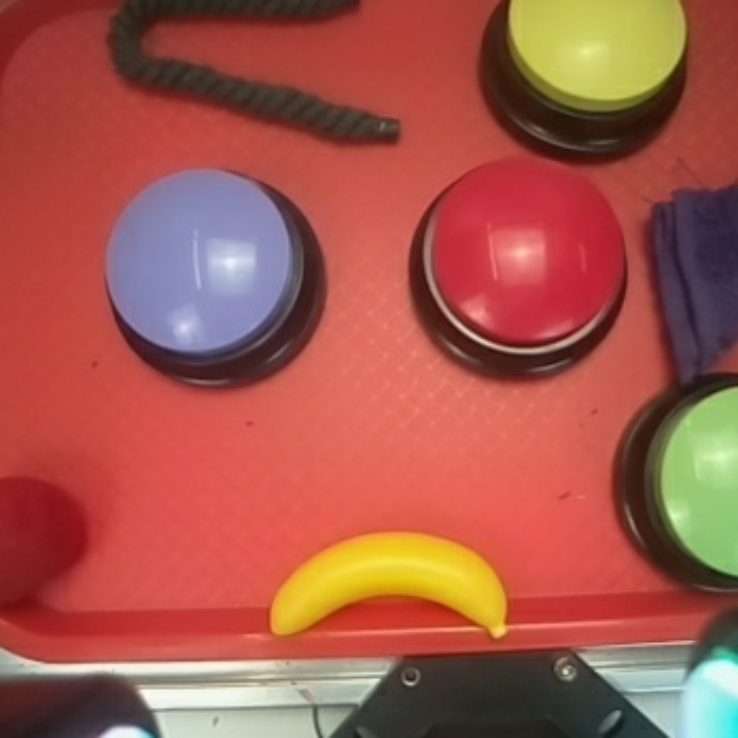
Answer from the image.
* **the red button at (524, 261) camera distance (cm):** 25
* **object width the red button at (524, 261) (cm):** 7
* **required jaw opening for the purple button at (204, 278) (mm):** 71
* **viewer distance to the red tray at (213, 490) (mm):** 282
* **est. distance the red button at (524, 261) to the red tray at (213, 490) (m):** 0.15
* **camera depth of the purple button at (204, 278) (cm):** 25
